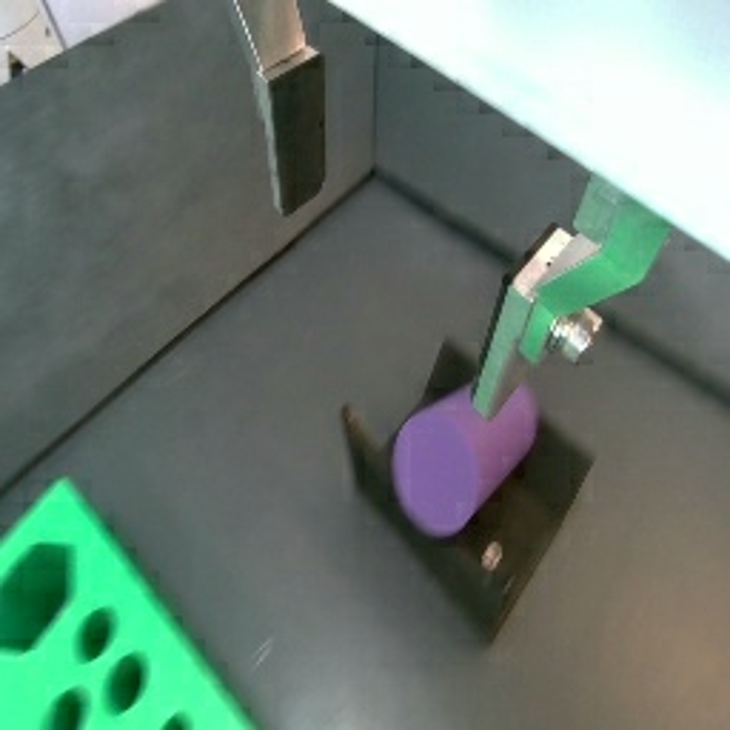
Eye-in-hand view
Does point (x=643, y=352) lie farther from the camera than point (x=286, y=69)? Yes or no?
Yes
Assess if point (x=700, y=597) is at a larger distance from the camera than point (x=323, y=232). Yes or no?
No
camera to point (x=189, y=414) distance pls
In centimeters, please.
38.3
